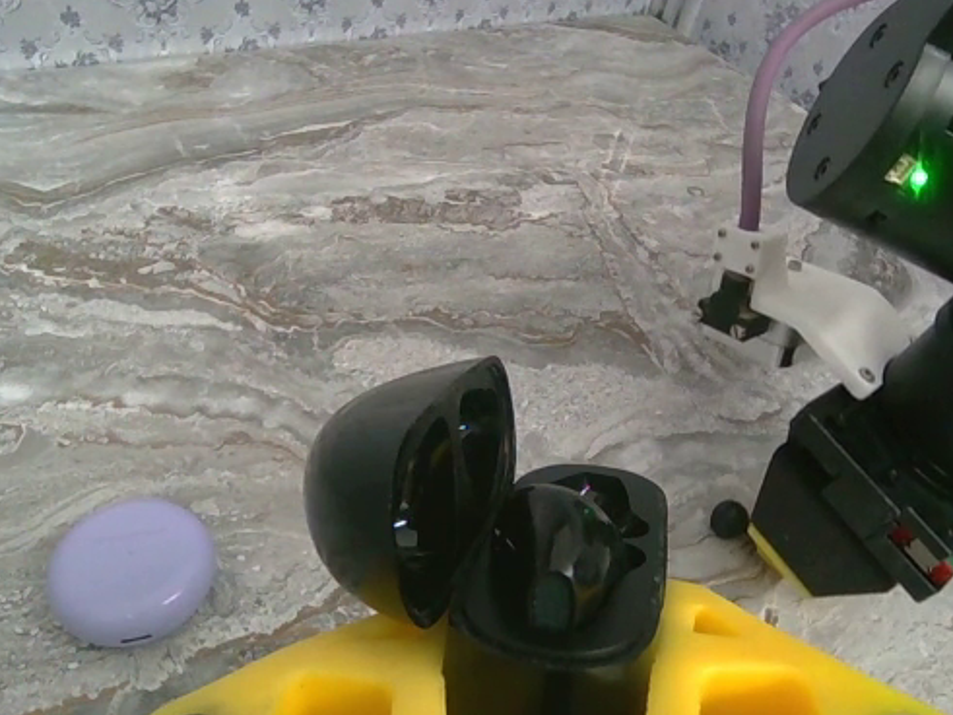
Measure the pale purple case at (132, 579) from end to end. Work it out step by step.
Real size ≈ 4.8 cm
Edge pixels: (114, 504), (148, 642)
Apparent size = √((148 − 114)² + (642 − 504)²) = 142 px
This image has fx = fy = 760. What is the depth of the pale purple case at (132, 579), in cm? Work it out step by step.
Distance from the camera = focal length × real size / apparent size = 760 × 4.8 / 142 = 25.7 cm
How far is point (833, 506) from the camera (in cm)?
24.1
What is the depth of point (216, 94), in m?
0.495
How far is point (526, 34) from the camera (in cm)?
68.9
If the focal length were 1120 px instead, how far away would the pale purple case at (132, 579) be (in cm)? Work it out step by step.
Distance from the camera = focal length × real size / apparent size = 1120 × 4.8 / 142 = 37.9 cm
